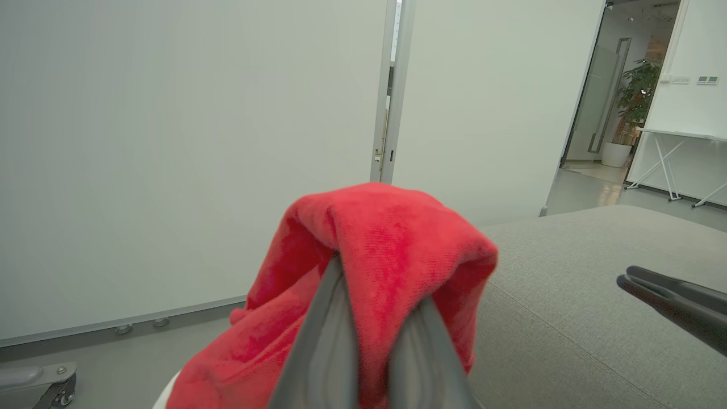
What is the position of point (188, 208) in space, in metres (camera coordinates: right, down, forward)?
(-0.440, -0.021, 0.685)

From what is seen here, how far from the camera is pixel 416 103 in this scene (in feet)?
2.846

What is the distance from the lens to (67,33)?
47.5 centimetres

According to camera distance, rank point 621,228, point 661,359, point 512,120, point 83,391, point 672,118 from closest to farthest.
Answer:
point 661,359 → point 83,391 → point 621,228 → point 512,120 → point 672,118

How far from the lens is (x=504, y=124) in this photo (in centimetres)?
106.7

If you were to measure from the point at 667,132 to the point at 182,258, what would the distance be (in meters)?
4.477

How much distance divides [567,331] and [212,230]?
31.45 inches

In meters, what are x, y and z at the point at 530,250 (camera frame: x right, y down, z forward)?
(0.375, 0.075, 0.621)

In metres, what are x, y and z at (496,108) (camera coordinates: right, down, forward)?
(0.489, -0.403, 1.021)

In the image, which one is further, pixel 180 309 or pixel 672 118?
pixel 672 118

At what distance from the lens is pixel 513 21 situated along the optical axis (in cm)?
91.3

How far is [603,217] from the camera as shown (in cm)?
84.9

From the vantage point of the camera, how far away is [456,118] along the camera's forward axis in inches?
37.59

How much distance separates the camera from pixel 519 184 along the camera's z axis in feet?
4.080

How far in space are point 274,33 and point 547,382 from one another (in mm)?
874

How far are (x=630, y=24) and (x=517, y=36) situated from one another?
3.885 meters

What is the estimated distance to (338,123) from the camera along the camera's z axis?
78.2 cm

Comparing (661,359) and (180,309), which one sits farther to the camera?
(180,309)

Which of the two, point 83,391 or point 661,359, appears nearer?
point 661,359

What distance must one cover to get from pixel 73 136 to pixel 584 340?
3.313 ft

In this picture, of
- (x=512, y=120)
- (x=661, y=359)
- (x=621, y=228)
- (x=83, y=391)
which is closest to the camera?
(x=661, y=359)

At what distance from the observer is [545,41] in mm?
1008

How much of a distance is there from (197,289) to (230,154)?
0.391 metres
